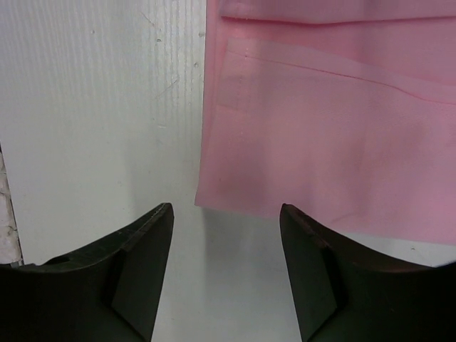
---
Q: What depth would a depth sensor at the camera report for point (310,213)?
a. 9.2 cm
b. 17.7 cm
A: b.
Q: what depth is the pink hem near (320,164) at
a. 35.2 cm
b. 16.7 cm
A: b.
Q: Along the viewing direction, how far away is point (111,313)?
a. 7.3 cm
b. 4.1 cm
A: a.
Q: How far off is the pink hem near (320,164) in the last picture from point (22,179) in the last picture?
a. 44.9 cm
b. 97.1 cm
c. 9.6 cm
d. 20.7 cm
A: d.
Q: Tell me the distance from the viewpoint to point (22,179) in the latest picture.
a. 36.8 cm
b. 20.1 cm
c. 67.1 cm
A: b.
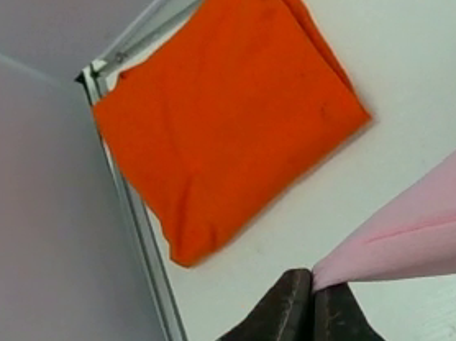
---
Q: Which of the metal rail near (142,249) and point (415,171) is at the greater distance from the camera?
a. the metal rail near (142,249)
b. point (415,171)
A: a.
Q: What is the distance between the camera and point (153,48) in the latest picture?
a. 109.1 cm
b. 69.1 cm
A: b.
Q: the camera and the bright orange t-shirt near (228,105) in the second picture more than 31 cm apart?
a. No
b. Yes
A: b.
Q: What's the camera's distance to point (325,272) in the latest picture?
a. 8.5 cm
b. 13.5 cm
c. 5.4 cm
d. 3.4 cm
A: b.
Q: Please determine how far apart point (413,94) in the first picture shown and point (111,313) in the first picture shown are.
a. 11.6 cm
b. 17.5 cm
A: b.
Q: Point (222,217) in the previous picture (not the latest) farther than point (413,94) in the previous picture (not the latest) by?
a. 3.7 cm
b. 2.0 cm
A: a.
